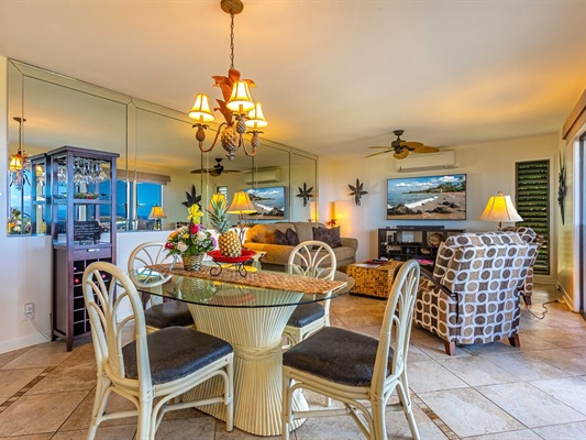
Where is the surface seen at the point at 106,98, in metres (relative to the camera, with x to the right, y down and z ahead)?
(-1.94, -1.26, 3.36)

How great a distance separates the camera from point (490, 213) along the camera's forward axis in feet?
14.2

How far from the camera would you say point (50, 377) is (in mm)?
2247

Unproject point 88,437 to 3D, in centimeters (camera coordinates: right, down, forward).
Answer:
(-92, 98, 146)

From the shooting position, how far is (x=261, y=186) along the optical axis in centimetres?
578

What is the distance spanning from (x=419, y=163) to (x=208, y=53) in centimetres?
495

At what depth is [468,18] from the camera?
2113 millimetres

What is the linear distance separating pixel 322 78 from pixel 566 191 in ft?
12.5

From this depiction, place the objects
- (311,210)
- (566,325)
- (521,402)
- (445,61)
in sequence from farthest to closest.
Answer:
(311,210)
(566,325)
(445,61)
(521,402)

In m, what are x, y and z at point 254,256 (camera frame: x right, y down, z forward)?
(-0.31, 0.29, 2.57)

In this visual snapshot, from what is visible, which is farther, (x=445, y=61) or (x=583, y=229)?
(x=583, y=229)

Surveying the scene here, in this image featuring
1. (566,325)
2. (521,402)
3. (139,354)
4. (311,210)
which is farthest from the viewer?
(311,210)

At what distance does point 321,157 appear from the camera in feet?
23.2

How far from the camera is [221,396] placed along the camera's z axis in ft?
5.89

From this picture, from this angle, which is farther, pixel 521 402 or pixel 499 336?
pixel 499 336

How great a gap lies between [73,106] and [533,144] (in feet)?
21.6

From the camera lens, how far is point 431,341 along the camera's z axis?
9.55 ft

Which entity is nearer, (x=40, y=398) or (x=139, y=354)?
(x=139, y=354)

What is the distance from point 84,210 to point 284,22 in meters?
2.44

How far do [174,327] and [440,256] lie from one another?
210 centimetres

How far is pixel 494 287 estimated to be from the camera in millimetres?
2642

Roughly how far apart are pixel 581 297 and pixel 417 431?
11.2ft

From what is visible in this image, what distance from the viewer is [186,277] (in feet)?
6.79
